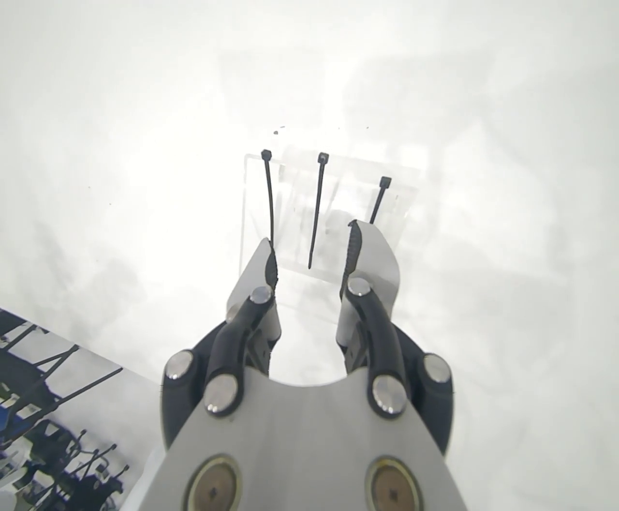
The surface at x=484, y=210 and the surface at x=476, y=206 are 5 millimetres apart.
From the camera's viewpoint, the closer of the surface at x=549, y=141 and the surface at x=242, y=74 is the surface at x=549, y=141.
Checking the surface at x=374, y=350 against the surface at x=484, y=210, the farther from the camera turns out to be the surface at x=484, y=210.
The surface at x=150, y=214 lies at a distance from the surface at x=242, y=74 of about 153 millimetres.
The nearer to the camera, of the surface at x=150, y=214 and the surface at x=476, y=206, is the surface at x=476, y=206.
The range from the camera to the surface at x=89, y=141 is 194 millimetres.
